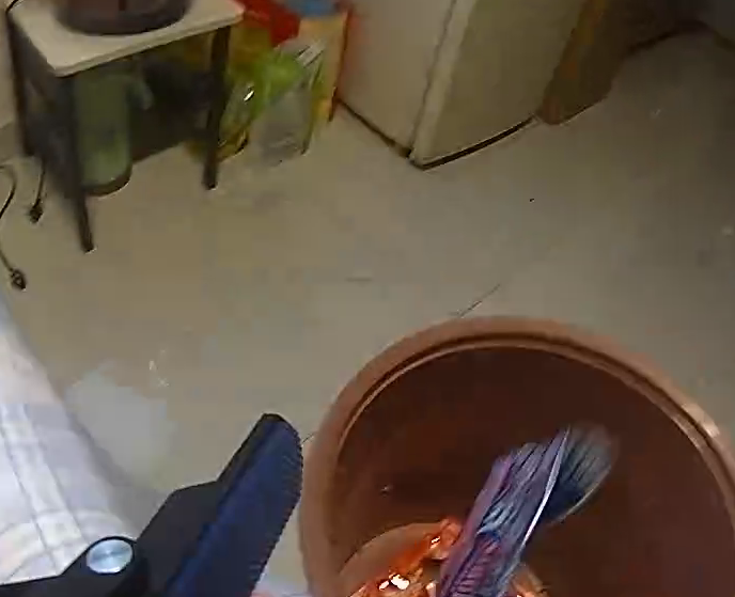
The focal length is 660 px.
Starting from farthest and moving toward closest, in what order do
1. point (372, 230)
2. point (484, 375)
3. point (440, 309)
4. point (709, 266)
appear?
point (709, 266) → point (372, 230) → point (440, 309) → point (484, 375)

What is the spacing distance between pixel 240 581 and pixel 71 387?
1.116 m

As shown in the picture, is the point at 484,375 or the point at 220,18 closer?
the point at 484,375

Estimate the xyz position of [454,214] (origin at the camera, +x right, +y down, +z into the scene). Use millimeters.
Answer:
(202, -197, 1520)

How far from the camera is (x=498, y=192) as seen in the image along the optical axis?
160.4cm

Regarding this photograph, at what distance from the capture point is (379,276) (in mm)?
1360

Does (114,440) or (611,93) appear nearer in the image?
(114,440)

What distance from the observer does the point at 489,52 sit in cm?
142.1

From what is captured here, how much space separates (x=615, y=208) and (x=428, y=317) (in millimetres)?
688

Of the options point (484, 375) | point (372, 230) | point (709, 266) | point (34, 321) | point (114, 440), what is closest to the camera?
point (484, 375)

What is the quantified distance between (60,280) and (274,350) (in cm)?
46.4

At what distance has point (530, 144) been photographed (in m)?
1.762

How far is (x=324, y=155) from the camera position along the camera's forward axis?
1.586 meters

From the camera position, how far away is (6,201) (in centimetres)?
131.3

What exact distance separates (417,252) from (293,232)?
0.892ft

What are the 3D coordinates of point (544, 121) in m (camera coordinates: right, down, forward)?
(0.515, -0.528, 1.853)

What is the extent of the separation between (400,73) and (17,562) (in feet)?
4.727

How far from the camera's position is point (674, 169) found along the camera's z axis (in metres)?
1.838

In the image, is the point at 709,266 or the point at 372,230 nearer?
the point at 372,230

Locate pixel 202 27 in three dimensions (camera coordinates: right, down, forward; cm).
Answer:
(-31.7, -47.1, 109.0)

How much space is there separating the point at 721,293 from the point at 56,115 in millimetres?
1602

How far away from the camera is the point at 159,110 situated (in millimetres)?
1450

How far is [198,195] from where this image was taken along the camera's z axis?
142.7 cm
